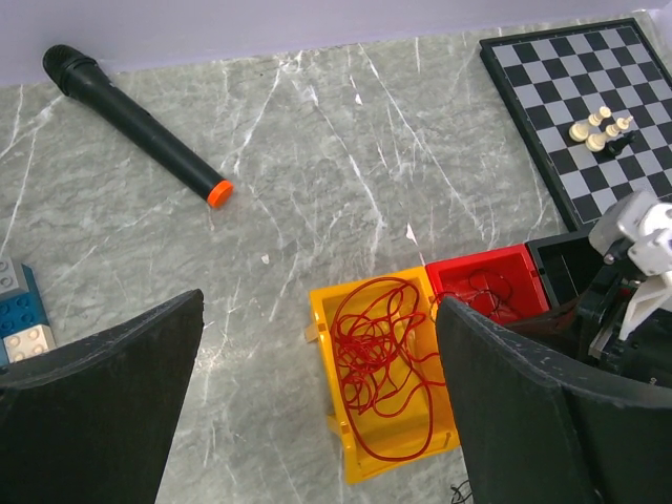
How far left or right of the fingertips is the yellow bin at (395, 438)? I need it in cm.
6.6 centimeters right.
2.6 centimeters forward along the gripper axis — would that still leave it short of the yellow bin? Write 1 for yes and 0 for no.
1
